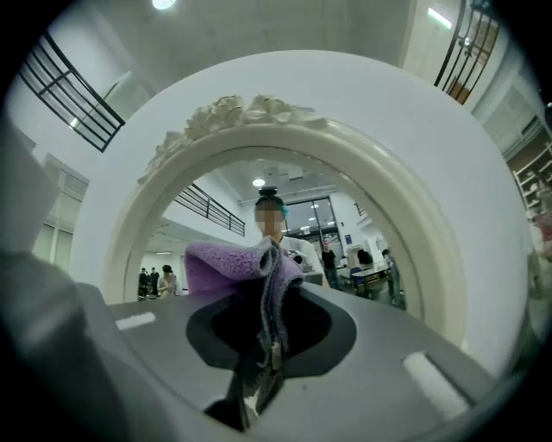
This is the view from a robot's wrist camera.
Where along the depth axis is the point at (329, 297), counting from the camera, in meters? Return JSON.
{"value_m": 0.072}
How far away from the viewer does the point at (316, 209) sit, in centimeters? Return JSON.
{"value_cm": 642.8}
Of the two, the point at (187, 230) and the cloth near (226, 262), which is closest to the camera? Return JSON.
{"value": "cloth near (226, 262)"}
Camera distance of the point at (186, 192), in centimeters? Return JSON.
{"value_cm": 307.8}
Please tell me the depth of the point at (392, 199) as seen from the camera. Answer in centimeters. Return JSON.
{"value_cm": 10.3}
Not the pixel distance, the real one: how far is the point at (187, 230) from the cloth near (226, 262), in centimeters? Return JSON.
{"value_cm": 402.3}
